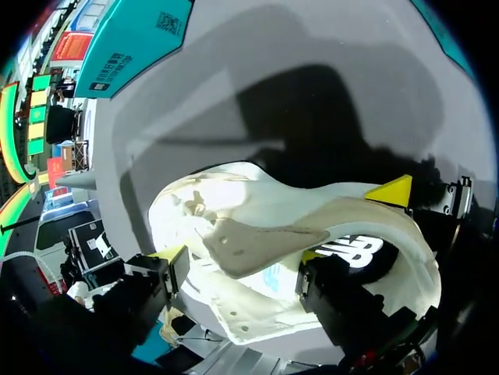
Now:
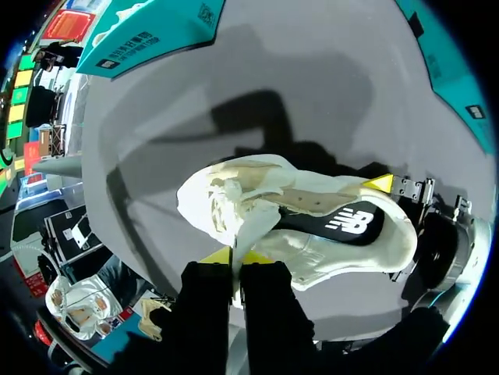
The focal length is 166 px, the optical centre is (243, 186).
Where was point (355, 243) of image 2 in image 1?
[356, 279]
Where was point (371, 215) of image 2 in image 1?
[380, 241]
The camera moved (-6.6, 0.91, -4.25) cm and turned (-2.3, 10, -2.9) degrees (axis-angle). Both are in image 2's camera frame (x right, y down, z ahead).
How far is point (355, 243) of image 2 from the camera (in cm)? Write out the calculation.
In image 1: (356, 279)
Lens distortion: too large to triangulate
Depth by eye ~ 16.0 cm
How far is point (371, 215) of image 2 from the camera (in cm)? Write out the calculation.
In image 1: (380, 241)
Lens distortion: too large to triangulate
Depth by eye ~ 14.8 cm
